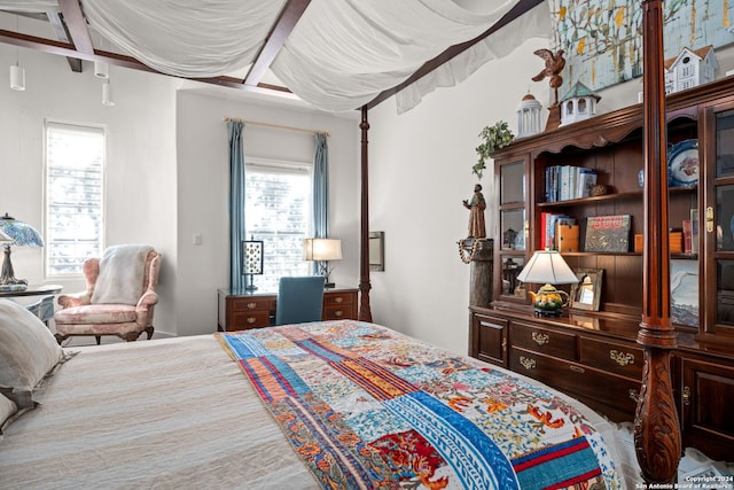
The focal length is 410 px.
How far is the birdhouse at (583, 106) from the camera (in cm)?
237.3
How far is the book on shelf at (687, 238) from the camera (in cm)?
198.4
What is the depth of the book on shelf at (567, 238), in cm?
256.2
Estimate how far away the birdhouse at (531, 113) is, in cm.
270.9
